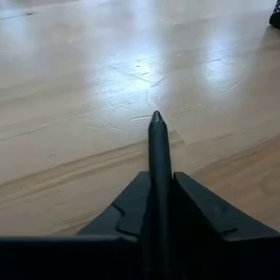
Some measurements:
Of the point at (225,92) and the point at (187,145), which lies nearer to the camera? The point at (187,145)
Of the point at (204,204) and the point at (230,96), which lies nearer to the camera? The point at (204,204)
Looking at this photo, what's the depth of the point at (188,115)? 0.186 metres
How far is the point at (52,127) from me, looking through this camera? 0.170 metres
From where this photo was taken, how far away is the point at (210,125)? 0.179 metres
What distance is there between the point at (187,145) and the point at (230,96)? 0.062 metres
